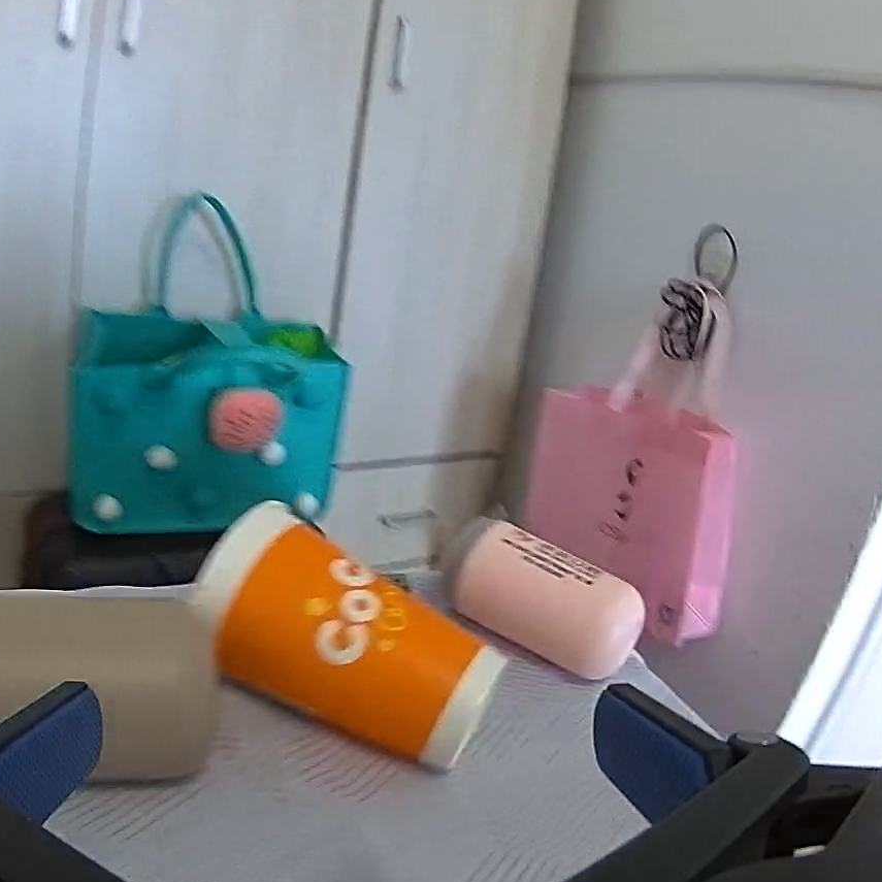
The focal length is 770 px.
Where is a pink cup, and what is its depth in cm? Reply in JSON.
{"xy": [548, 612], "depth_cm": 41.1}
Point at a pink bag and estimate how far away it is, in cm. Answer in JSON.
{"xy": [641, 503], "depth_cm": 90.1}
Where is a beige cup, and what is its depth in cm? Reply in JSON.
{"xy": [98, 642], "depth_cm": 28.1}
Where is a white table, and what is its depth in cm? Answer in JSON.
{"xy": [331, 823], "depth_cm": 30.0}
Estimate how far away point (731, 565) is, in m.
0.846
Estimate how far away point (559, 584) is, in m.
0.411
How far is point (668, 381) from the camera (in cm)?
89.4
